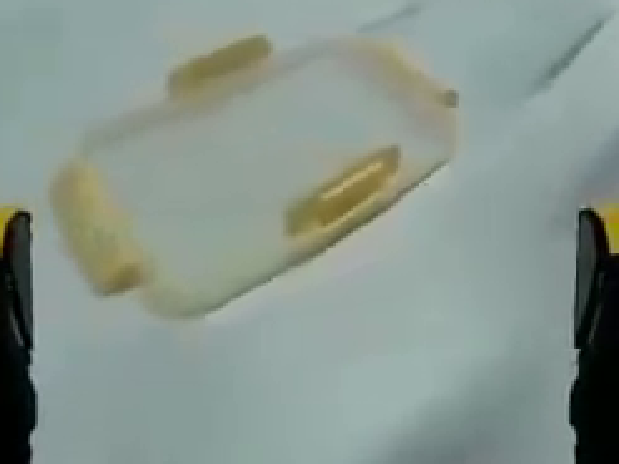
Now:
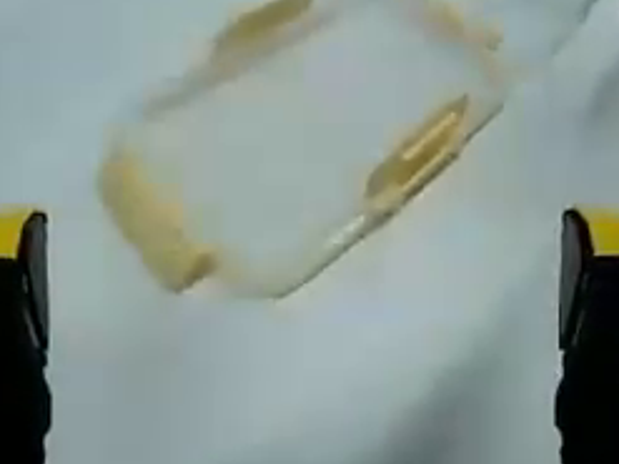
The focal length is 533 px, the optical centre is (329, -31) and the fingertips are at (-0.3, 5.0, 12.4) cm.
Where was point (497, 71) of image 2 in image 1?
[452, 125]
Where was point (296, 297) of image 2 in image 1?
[213, 317]
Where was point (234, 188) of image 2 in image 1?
[170, 213]
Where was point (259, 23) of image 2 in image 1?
[208, 70]
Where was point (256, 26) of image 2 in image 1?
[205, 72]
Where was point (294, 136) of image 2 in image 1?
[233, 173]
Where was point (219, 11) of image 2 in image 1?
[185, 54]
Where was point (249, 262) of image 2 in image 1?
[173, 280]
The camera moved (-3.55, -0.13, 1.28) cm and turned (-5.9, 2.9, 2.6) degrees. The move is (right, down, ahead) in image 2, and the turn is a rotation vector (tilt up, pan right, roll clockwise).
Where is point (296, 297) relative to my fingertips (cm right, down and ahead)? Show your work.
Same point in image 1: (213, 317)
Lens distortion: too large to triangulate
Depth by eye ≈ 16.1 cm
Right of the camera ≈ -1.1 cm
Down from the camera ≈ 11.5 cm
Offset = (right, down, depth) - fingertips = (-1.1, 11.5, 16.1) - (-0.3, 5.0, 12.4) = (-0.8, 6.5, 3.7) cm
If I closed now, would that point be between the fingertips? no
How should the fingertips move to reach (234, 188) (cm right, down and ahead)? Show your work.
Same point in image 1: (170, 213)
Lens distortion: too large to triangulate
Depth by eye ≈ 19.8 cm
Right of the camera ≈ -3.8 cm
Down from the camera ≈ 8.8 cm
Offset = (right, down, depth) - fingertips = (-3.8, 8.8, 19.8) - (-0.3, 5.0, 12.4) = (-3.5, 3.8, 7.4) cm
If I closed now, would that point be between the fingertips? no
